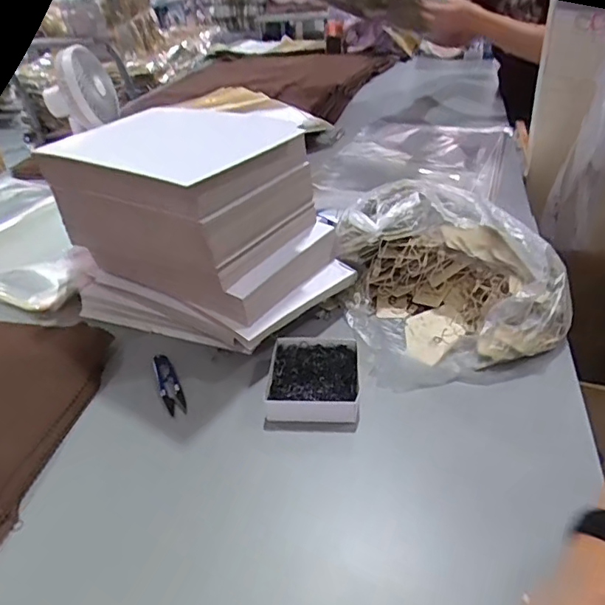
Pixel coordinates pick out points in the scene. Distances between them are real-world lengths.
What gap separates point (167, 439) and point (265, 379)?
11.9 centimetres

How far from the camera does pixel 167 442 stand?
21.72 inches

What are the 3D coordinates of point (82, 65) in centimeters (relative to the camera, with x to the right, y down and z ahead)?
(-41.0, -44.2, 99.4)

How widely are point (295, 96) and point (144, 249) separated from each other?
37.15 inches

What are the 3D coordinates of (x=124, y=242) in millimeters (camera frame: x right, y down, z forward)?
(-216, -73, 649)

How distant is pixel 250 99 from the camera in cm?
139.3

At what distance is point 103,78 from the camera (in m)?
1.045

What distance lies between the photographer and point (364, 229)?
0.709 m

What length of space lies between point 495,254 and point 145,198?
40.9cm

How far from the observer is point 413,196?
69.8cm

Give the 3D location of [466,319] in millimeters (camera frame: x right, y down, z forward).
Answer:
(201, 20, 655)

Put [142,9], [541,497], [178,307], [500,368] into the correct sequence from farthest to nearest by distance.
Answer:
[142,9] > [178,307] > [500,368] > [541,497]

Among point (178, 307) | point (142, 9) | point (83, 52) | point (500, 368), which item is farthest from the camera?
point (142, 9)

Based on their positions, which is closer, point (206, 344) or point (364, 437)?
point (364, 437)

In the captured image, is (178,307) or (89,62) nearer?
(178,307)

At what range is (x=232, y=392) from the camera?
60.3cm

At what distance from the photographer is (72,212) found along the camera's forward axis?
68.0cm

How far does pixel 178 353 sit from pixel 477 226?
39.2 centimetres

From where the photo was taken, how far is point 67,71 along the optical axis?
0.973 meters

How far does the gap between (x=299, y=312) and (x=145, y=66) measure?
1631mm

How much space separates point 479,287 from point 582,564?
1.278 feet

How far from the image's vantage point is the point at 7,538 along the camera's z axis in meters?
0.472
